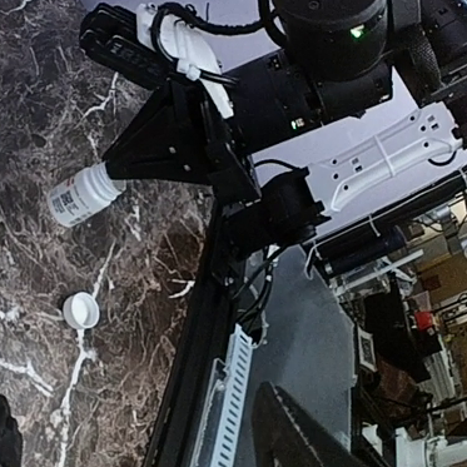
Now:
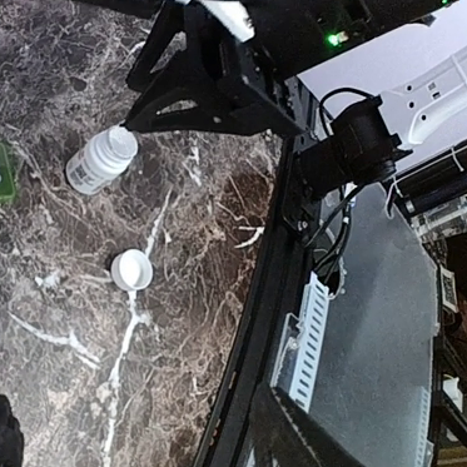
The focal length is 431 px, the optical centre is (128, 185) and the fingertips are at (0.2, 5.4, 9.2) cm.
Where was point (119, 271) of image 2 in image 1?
[71, 310]
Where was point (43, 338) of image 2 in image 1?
[4, 366]
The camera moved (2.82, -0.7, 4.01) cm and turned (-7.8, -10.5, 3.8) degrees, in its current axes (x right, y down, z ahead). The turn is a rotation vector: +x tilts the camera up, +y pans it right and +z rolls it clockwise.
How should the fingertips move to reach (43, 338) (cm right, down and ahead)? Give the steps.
In image 1: (4, 366)
Lens distortion: too large to triangulate
Depth ≈ 26.2 cm
Right of the camera ≈ -5.5 cm
Down from the camera ≈ 9.8 cm
From the fingertips = (right, down, depth) - fingertips = (-5.5, 9.8, 26.2) - (0.2, 5.4, 9.2) = (-5.7, 4.4, 17.0) cm
Is that point where the fingertips would close? no
